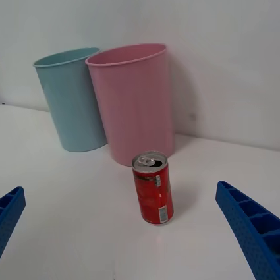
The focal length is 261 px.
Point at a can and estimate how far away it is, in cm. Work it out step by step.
Location: (152, 188)
Edges: (148, 151), (156, 225)
Size in pixels = sqrt((156 - 148)**2 + (225 - 151)**2) = 74 px
Real size ~ 11.2 cm
Distance from the camera = focal length * real size / size in pixels = 261 * 11.2 / 74 = 39.5 cm
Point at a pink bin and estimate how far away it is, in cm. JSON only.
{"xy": [133, 104], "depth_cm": 48.3}
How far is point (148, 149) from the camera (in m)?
0.530
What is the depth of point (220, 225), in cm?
37.3
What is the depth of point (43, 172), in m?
0.583
